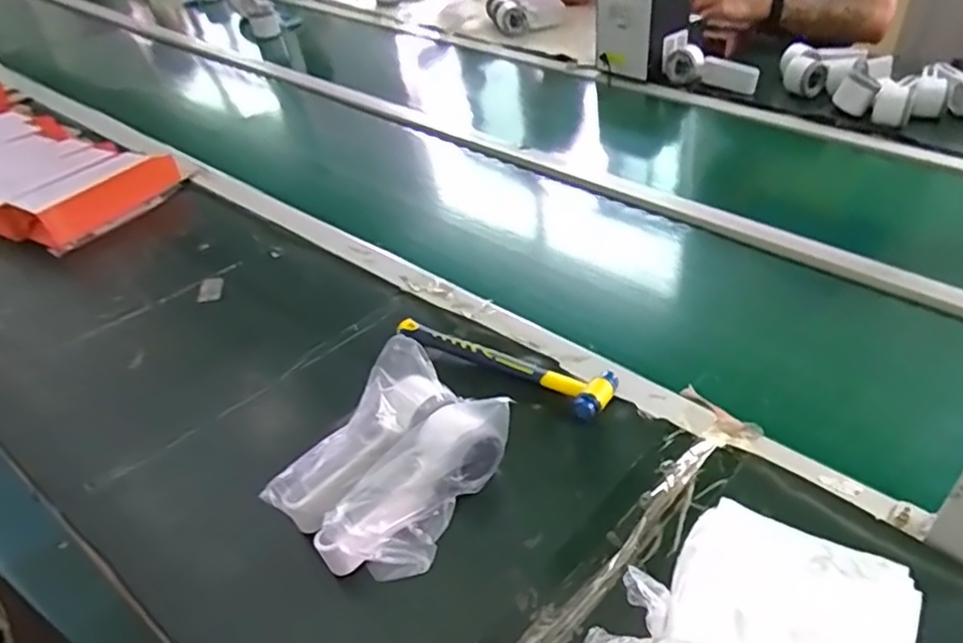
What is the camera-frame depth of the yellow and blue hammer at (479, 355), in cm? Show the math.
Opposite edges: (396, 328), (617, 388)
True size across the line of sight ≈ 23.3 cm
Size in the image = √((617 − 396)² + (388 − 328)²) = 229 px
Focal length ≈ 660 px
Distance from the camera = focal length × true size ÷ size in the image = 660 × 23.3 ÷ 229 = 67.2 cm
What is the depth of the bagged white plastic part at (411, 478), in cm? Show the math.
Opposite edges: (509, 399), (339, 576)
True size across the line of sight ≈ 19.9 cm
Size in the image = √((509 − 339)² + (576 − 399)²) = 245 px
Distance from the camera = focal length × true size ÷ size in the image = 660 × 19.9 ÷ 245 = 53.6 cm
